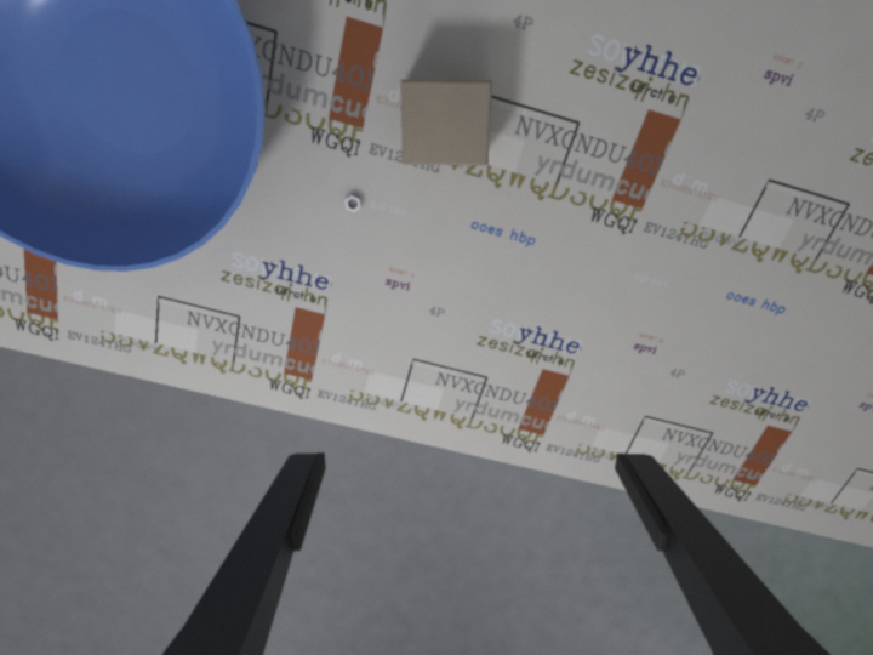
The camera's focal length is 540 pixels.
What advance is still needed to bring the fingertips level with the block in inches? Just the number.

7

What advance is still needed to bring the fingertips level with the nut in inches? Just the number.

9

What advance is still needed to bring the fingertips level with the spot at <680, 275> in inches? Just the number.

9

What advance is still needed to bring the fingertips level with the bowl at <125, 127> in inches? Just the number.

9

